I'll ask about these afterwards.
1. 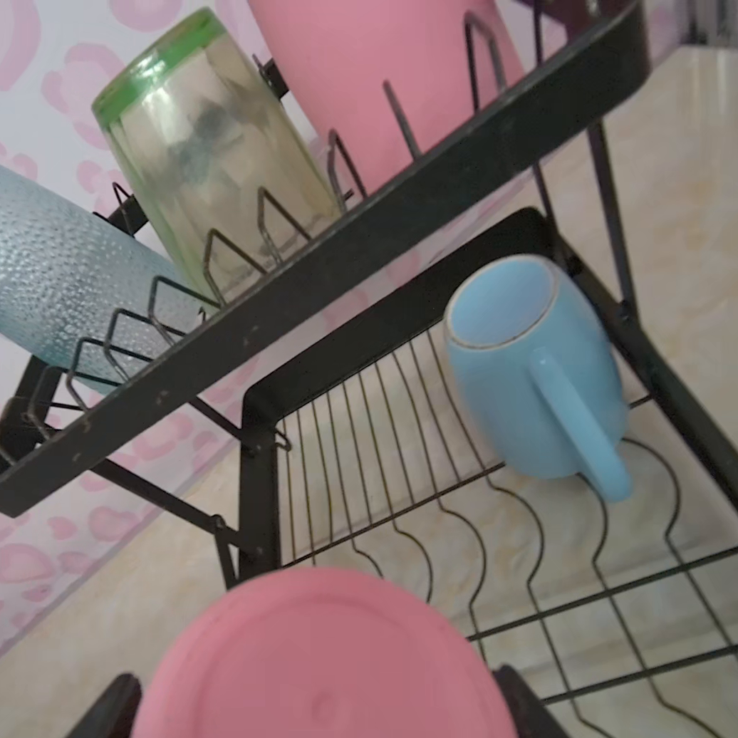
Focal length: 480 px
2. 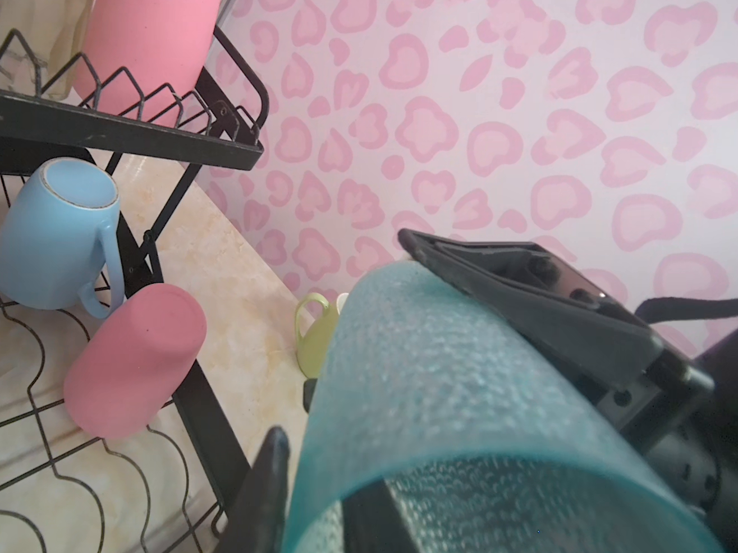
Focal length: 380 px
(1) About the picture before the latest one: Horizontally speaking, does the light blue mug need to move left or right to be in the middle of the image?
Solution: left
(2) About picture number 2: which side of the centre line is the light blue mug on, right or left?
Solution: left
